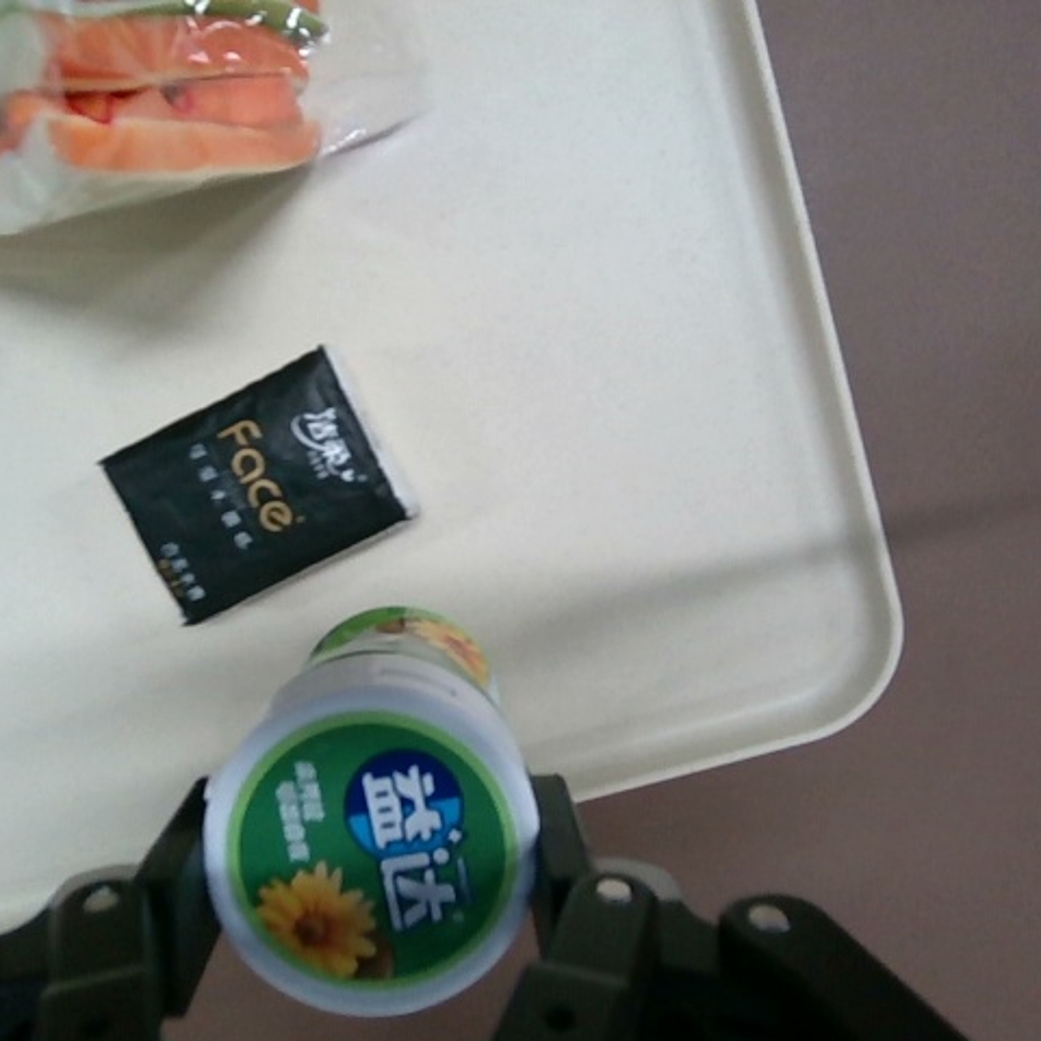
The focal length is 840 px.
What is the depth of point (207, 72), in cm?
18.9
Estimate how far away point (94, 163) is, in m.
0.157
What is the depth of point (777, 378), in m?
0.248
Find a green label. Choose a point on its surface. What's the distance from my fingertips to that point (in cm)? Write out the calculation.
Where the fingertips would meet: pixel (386, 809), depth ≈ 15.5 cm
Green label: pixel (374, 855), depth ≈ 12.9 cm
Forward = object depth - fingertip depth = 12.9 - 15.5 = -2.6 cm
Right of the fingertips ≈ 0.0 cm
Down from the fingertips ≈ -0.2 cm
Straight-line distance = √(forward² + right² + down²) = √((-2.6)² + 0.0² + (-0.2)²) = 2.6 cm
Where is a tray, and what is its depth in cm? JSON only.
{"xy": [562, 276], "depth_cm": 24.7}
